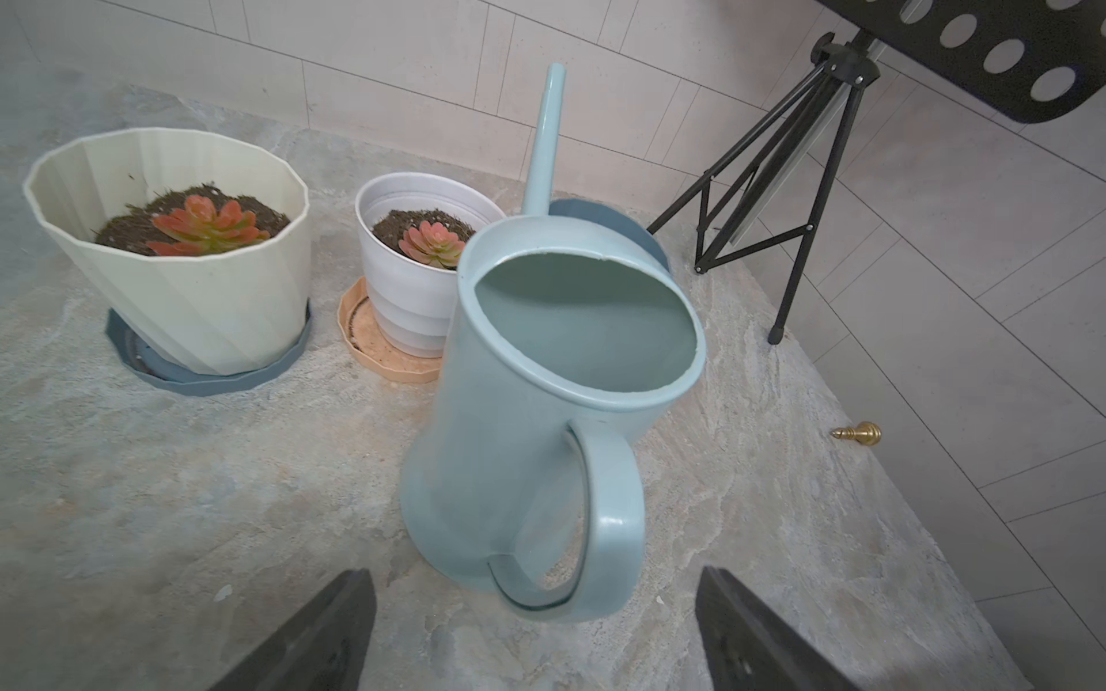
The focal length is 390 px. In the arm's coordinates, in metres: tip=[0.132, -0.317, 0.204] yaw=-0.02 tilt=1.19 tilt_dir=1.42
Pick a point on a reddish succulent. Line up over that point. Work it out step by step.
Reddish succulent: at (205, 234)
Going straight down, the gripper lands at: (438, 659)
Gap right in the image ~ -0.196 m
Gap up in the image ~ 0.201 m
Image right, in the arm's axes = (cos(yaw), sin(yaw)) = (cos(-0.02), sin(-0.02)) = (1.000, -0.020)
Image up, in the arm's axes = (-sin(yaw), cos(yaw)) = (0.020, 1.000)
Move = gap right * image right + gap up * image up = -0.196 * (1.000, -0.020) + 0.201 * (0.020, 1.000) = (-0.192, 0.205) m
New position = tip + move = (0.132, -0.317) + (-0.192, 0.205) = (-0.060, -0.112) m
Length of the move = sqrt((-0.192)**2 + 0.205**2) = 0.281 m
Already lined up (within 0.02 m)? 0.281 >= 0.02, so no
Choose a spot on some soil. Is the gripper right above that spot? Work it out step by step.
Soil: at (132, 228)
Going straight down, the gripper lands at: (438, 659)
Gap right in the image ~ -0.245 m
Gap up in the image ~ 0.208 m
Image right, in the arm's axes = (cos(yaw), sin(yaw)) = (cos(-0.02), sin(-0.02)) = (1.000, -0.020)
Image up, in the arm's axes = (-sin(yaw), cos(yaw)) = (0.020, 1.000)
Move = gap right * image right + gap up * image up = -0.245 * (1.000, -0.020) + 0.208 * (0.020, 1.000) = (-0.241, 0.213) m
New position = tip + move = (0.132, -0.317) + (-0.241, 0.213) = (-0.109, -0.104) m
Length of the move = sqrt((-0.241)**2 + 0.213**2) = 0.322 m
Lined up (within 0.02 m)? 0.322 >= 0.02, so no
